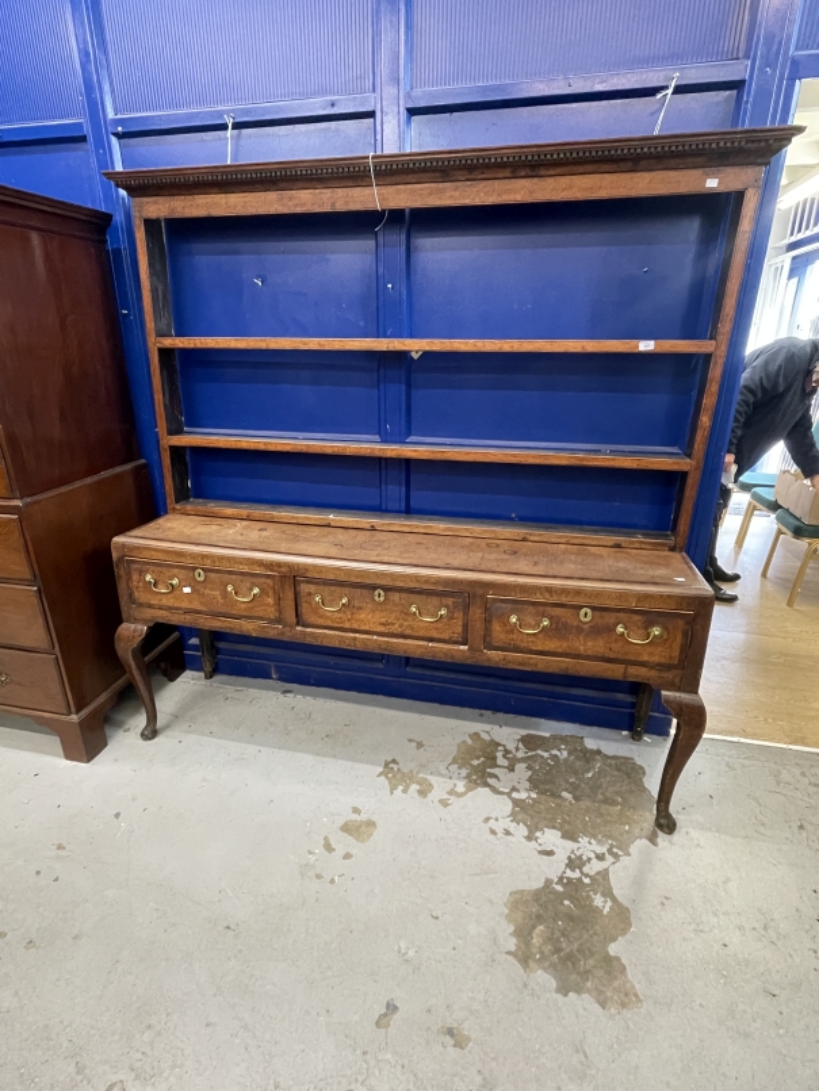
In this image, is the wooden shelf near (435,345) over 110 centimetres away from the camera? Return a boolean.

true

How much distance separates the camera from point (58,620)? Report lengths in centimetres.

about 213.3 centimetres

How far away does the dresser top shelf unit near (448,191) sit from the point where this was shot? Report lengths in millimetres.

about 1879 millimetres

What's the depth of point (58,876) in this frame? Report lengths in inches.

about 73.7 inches

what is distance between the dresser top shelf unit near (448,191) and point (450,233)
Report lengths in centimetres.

about 17.8 centimetres

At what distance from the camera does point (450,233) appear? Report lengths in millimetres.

about 2052 millimetres

